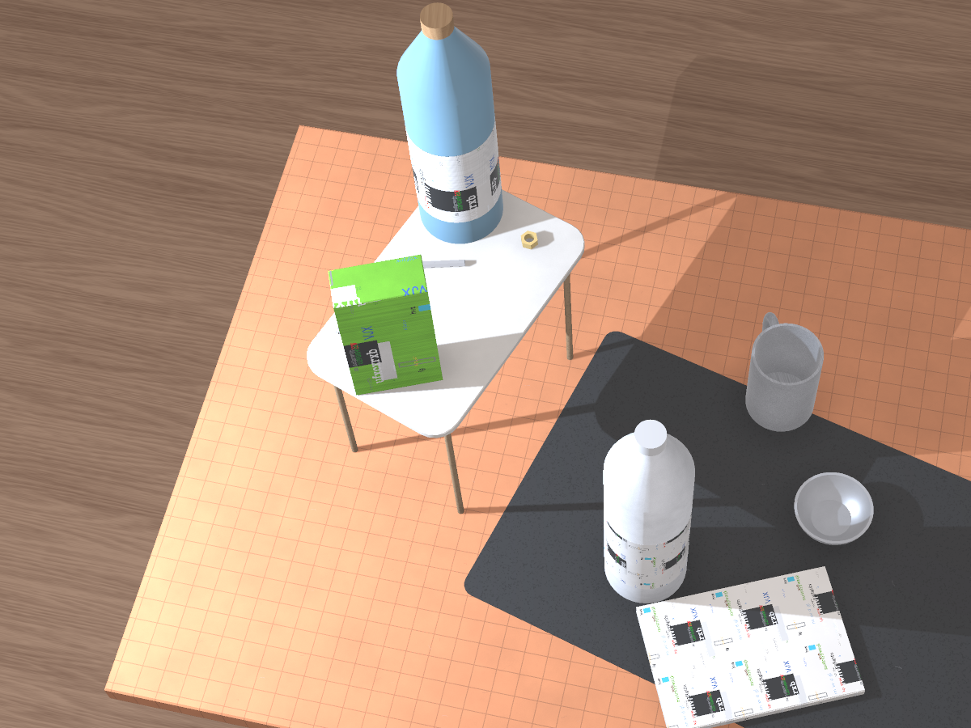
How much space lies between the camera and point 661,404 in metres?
2.039

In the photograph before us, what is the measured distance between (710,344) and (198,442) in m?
0.592

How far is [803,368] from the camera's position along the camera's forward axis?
2.014m

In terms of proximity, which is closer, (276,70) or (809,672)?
(809,672)

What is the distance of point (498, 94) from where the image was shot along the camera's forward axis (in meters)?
3.289

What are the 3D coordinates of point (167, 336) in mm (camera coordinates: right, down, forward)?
(-541, -46, 3082)

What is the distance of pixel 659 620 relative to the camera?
74.95 inches

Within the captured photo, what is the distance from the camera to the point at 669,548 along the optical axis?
180.8 cm

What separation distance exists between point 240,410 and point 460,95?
55.6 centimetres

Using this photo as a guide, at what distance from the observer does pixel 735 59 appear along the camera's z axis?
3.294 meters

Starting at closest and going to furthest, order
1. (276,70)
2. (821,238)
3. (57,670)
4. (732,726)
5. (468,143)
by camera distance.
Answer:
(468,143)
(732,726)
(821,238)
(57,670)
(276,70)

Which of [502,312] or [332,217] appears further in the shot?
[332,217]

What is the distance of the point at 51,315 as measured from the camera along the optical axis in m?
3.117

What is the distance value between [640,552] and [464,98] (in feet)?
1.586

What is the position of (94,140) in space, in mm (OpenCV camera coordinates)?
(-710, -406, 3294)

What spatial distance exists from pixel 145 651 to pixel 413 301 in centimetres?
53.9

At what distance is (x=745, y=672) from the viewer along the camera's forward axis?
1870 mm
